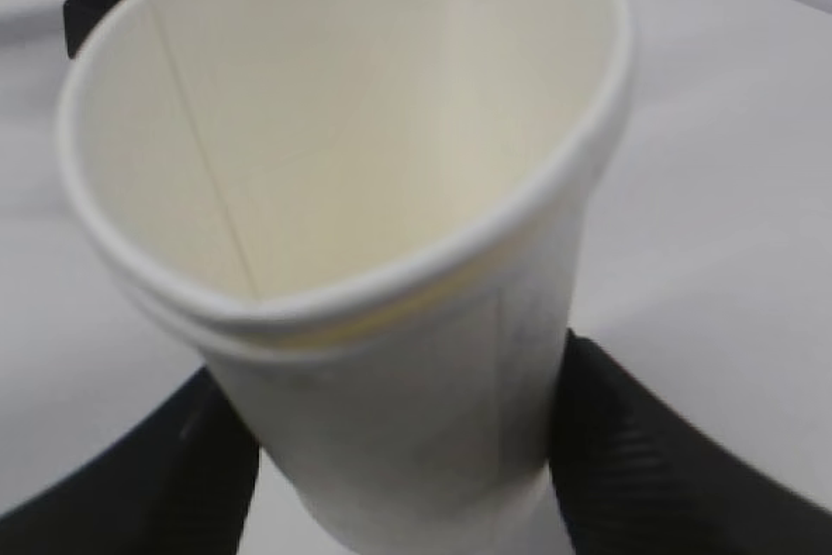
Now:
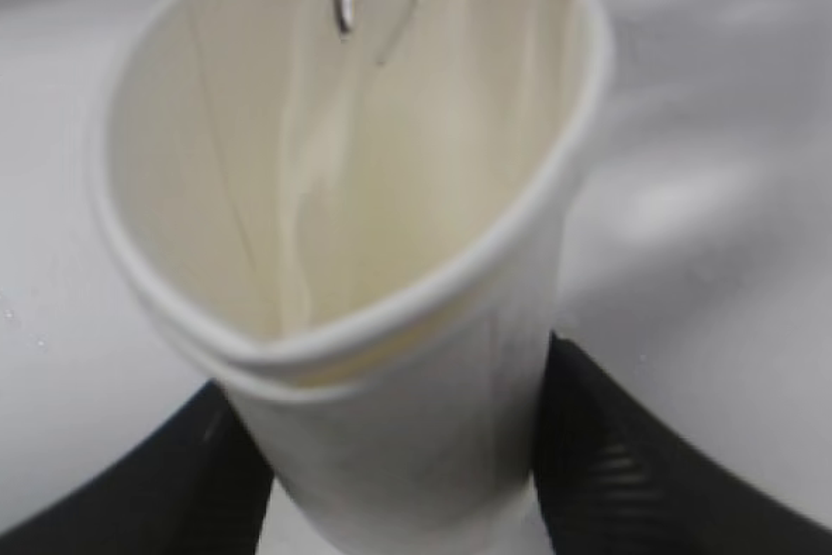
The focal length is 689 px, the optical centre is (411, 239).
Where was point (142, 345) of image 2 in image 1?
[31, 328]
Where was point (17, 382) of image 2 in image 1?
out of view
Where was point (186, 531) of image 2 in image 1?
on the gripper
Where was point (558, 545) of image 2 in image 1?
on the gripper
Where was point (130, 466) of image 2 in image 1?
on the gripper
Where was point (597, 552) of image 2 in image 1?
on the gripper
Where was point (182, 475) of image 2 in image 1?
on the gripper
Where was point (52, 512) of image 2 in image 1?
on the gripper
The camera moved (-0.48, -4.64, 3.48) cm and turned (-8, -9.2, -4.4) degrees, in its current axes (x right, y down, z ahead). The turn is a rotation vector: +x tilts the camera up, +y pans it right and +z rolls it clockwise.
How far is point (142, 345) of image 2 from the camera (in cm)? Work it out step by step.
Same point in image 1: (31, 328)
Lens distortion: small
Corrected for the turn = (31, 328) rotated by (8, 9.2, 4.4) degrees = (165, 205)
Shift in y = 205 − 345 = -140 px
Pixels from centre = 205 − 239 = -34 px
Depth = (focal length × move down − pixels from centre × move ahead) / shift = (689 × (-4.64) − (-34) × 3.48) / (-140) = (-3196.96 − (-118.32)) / (-140) = -3078.64 / (-140) = 22.0 cm
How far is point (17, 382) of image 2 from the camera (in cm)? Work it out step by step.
Same point in image 1: out of view, so can't triangulate
Estimated depth ≈ 21.5 cm
